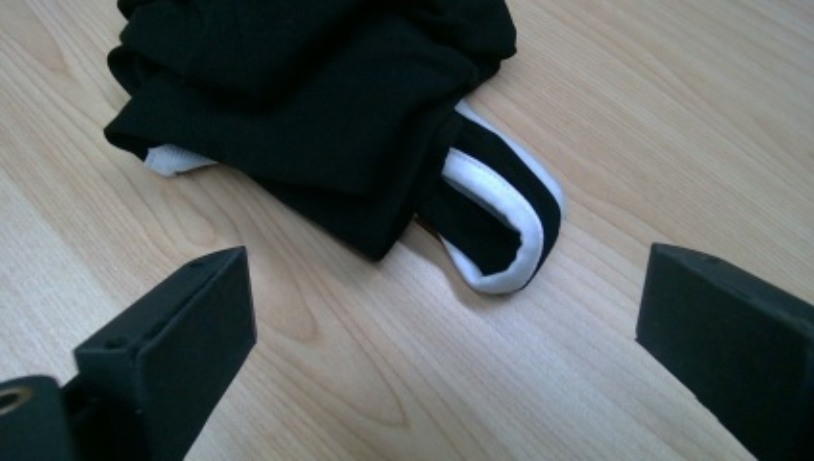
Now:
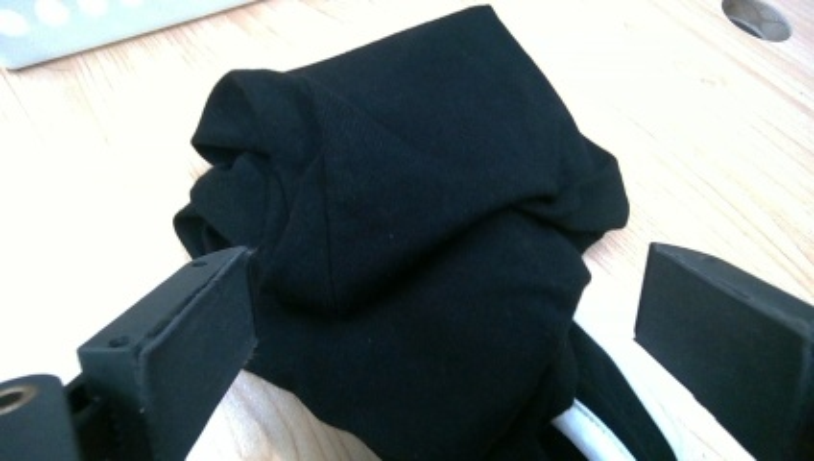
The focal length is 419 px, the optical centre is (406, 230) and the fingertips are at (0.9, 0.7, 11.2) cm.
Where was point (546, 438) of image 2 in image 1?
[445, 193]
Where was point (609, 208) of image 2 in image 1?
[497, 31]
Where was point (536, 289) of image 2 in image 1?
[415, 56]
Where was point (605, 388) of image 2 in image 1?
[490, 146]
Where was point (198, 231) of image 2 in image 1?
[132, 68]
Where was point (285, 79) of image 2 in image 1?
out of view
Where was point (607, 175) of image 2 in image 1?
[495, 6]
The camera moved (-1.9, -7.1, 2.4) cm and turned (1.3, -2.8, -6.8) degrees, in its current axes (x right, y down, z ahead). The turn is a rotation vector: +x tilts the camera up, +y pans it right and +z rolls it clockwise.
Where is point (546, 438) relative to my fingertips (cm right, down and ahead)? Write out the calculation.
Same point in image 1: (445, 193)
Lens distortion: small
Corrected for the turn = (445, 193) rotated by (-1.3, 2.8, 6.8) degrees = (469, 208)
Shift in y = 208 − 438 = -230 px
Pixels from centre = 208 − 230 = -22 px
Depth = (focal length × move down − pixels from centre × move ahead) ÷ shift = (419 × (-7.1) − (-22) × 2.4) ÷ (-230) = (-2974.9 − (-52.8)) ÷ (-230) = -2922.1 ÷ (-230) = 12.7 cm
Right of the camera = (x − centre x) × depth ÷ focal length = (546 − 406) × 12.7 ÷ 419 = 4.2 cm
Down from the camera = (y − centre y) × depth ÷ focal length = (438 − 230) × 12.7 ÷ 419 = 6.3 cm
From the fingertips = (right, down, depth) − fingertips = (4.2, 6.3, 12.7) − (0.9, 0.7, 11.2) = (3.3, 5.6, 1.5) cm
Would closing now pinch that exact spot? no
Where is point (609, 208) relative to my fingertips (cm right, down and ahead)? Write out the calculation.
Same point in image 1: (497, 31)
Lens distortion: small
Corrected for the turn = (497, 31) rotated by (-1.3, 2.8, 6.8) degrees = (540, 53)
Shift in y = 53 − 208 = -155 px
Pixels from centre = 53 − 230 = -177 px
Depth = (focal length × move down − pixels from centre × move ahead) ÷ shift = (419 × (-7.1) − (-177) × 2.4) ÷ (-155) = (-2974.9 − (-424.8)) ÷ (-155) = -2550.1 ÷ (-155) = 16.5 cm
Right of the camera = (x − centre x) × depth ÷ focal length = (609 − 406) × 16.5 ÷ 419 = 8.0 cm
Down from the camera = (y − centre y) × depth ÷ focal length = (208 − 230) × 16.5 ÷ 419 = -0.9 cm
From the fingertips = (right, down, depth) − fingertips = (8.0, -0.9, 16.5) − (0.9, 0.7, 11.2) = (7.1, -1.6, 5.3) cm
Would closing now pinch that exact spot? no
